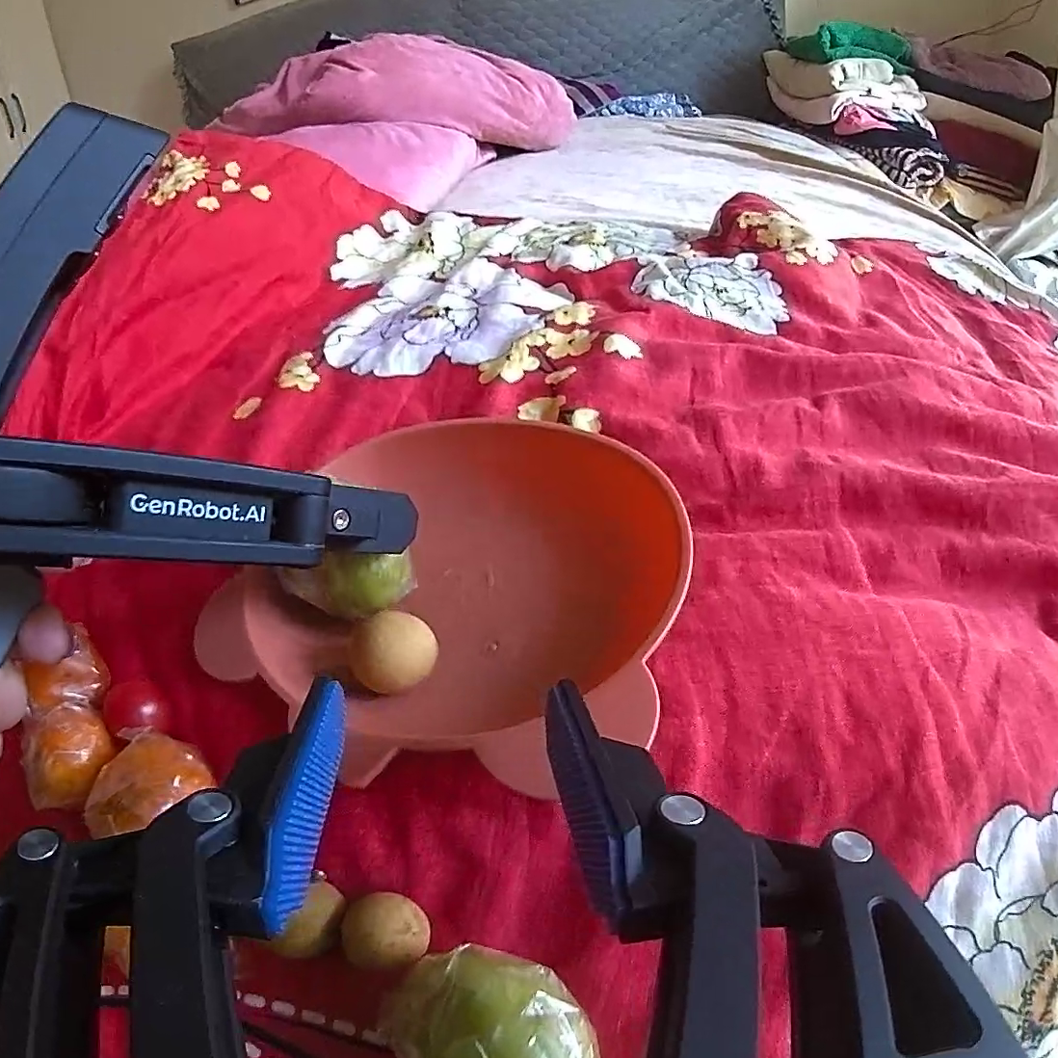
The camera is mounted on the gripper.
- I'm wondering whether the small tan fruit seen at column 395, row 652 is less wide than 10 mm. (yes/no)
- no
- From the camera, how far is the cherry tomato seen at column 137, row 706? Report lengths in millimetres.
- It's 180 mm away.
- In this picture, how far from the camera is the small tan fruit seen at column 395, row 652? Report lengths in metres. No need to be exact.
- 0.18 m.
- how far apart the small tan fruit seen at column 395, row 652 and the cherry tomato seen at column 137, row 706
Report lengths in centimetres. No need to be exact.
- Estimated: 9 cm.
